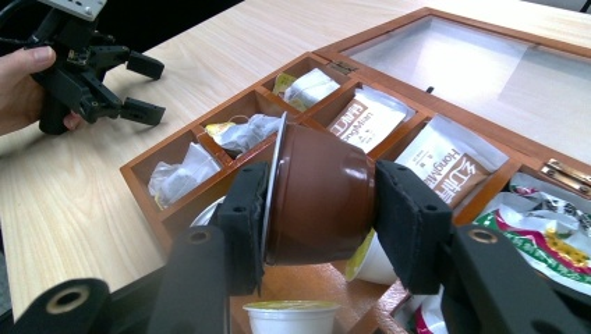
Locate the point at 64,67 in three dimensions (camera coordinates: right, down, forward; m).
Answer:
(-0.222, -0.096, 0.290)

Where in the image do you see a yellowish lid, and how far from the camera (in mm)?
(293, 304), 153 mm

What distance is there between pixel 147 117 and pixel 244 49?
0.549ft

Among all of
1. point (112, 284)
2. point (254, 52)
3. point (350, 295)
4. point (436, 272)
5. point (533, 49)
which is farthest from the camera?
point (254, 52)

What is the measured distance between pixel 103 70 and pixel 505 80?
43.3 centimetres

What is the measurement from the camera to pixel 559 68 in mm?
284

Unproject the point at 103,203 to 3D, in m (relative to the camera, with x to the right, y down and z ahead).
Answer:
(-0.175, 0.034, 0.276)

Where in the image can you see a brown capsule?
(321, 199)

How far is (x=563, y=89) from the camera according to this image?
0.268 m

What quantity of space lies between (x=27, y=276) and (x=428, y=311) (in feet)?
0.972

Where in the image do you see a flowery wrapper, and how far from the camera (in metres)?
[549,241], 0.150 metres

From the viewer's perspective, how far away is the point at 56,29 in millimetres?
279

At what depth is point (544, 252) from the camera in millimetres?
147

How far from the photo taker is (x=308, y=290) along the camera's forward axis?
200 mm

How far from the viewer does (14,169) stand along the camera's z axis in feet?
1.079

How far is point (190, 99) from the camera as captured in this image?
14.29 inches

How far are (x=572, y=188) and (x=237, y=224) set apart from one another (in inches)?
7.35

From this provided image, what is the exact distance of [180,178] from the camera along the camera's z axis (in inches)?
9.13

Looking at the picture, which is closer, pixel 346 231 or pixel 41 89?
pixel 346 231
